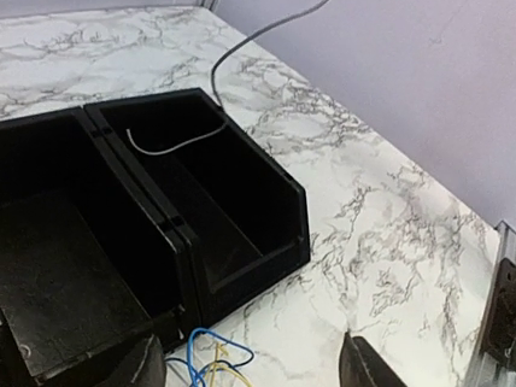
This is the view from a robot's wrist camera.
1. How far should the end effector advance along its axis to be level with the black tray located at column 236, row 207, in m? Reply in plain English.
Around 0.241 meters to go.
2. Lateral offset, tool tip to the black tray located at column 236, row 207, in m? Reply in plain English.
It comes to 0.012 meters to the left.
